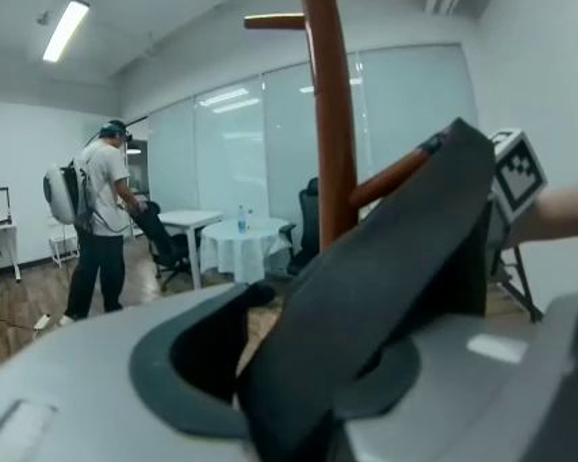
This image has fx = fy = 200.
what is distance between the rack located at [328, 91] and the surface at [367, 77] 2.20 m
please estimate depth for the rack located at [328, 91] 0.14 m
The surface at [443, 88] from the surface at [188, 163], distance? 3.23 m
Report the depth value at the surface at [367, 77]. 1.64 m
Depth to the surface at [188, 163], please. 2.59 m
What's the distance to the surface at [443, 88] from the camera position? 1.44 m
how much further is the surface at [156, 114] than the surface at [274, 164] from the cam 0.42 m
From the surface at [274, 164], how far is the surface at [156, 114]? 2.38 m
